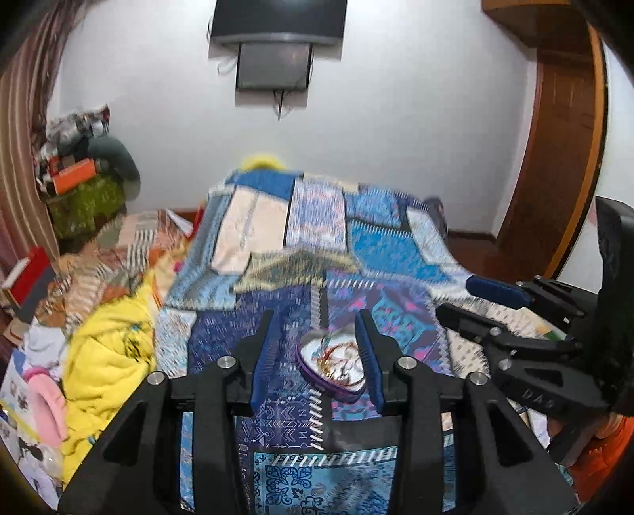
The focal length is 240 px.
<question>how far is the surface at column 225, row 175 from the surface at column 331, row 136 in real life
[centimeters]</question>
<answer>68.3 cm</answer>
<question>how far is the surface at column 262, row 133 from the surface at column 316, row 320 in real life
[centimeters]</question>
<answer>126.6 cm</answer>
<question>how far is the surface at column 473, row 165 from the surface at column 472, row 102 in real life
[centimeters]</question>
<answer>50.2 cm</answer>
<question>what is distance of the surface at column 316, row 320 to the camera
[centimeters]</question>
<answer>33.6 cm</answer>
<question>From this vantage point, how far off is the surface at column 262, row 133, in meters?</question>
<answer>1.264 m</answer>
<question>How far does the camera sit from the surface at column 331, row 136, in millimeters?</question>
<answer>1332 mm</answer>
